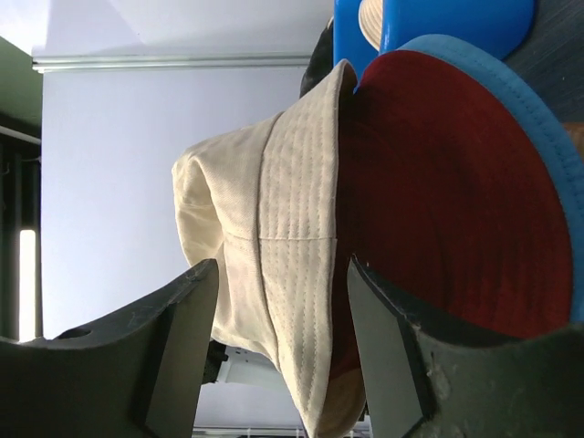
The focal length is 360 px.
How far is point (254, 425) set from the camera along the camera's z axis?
94.2 centimetres

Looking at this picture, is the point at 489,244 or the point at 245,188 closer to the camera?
the point at 489,244

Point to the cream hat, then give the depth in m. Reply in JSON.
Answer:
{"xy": [260, 228], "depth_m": 0.184}

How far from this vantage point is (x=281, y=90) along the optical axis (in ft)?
3.224

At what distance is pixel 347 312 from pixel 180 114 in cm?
94.5

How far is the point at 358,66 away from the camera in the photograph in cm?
62.0

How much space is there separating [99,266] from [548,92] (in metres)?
1.049

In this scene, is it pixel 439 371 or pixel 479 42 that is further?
pixel 479 42

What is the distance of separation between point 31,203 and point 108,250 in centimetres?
183.2

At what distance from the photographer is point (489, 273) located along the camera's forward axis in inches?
6.39

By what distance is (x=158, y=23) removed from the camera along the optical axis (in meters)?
0.826

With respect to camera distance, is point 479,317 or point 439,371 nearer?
point 439,371

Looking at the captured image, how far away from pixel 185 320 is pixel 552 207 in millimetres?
153

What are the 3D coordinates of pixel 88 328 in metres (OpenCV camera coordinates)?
(-0.044, 0.023, 0.078)

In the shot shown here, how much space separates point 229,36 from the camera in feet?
2.912

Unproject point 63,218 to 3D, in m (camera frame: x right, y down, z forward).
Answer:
(-0.627, -0.013, 0.996)

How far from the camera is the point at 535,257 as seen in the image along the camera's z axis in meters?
0.153

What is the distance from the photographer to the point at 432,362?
0.065 m
